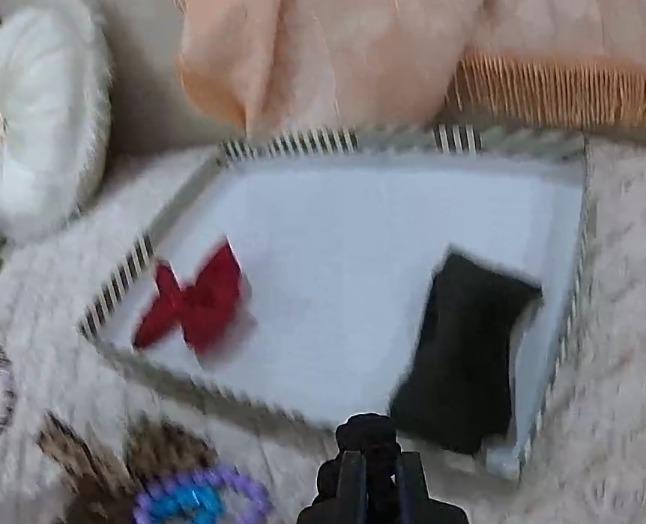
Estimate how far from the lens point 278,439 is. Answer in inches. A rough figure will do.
9 in

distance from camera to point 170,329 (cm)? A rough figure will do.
33 cm

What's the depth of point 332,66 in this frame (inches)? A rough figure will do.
16 in

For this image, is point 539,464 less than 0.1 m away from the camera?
No

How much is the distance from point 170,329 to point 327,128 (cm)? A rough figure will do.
24 cm

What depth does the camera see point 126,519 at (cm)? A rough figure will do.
21 cm

